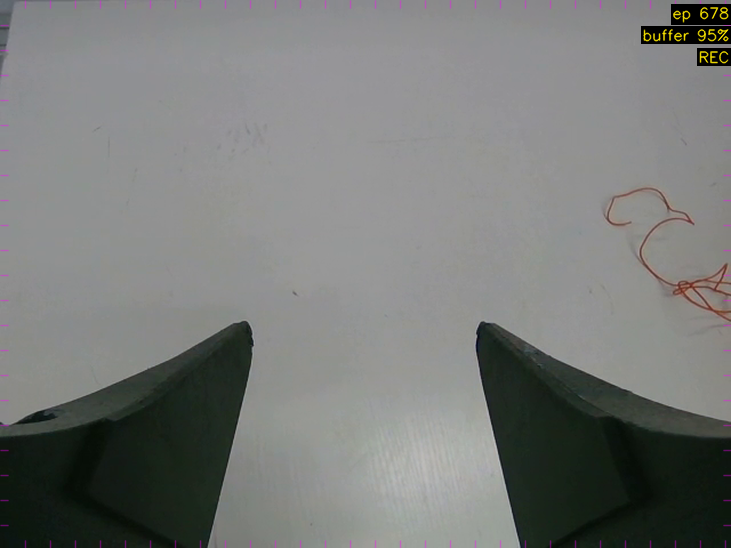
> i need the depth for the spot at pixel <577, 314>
45.0 cm
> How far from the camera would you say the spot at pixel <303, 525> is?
34.8 cm
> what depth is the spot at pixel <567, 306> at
45.2 cm
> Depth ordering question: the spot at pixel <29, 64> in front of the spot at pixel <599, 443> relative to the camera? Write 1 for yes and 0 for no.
0
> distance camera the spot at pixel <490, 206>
49.1 cm
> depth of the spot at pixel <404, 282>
44.2 cm
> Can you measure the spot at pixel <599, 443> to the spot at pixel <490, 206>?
44.4 cm
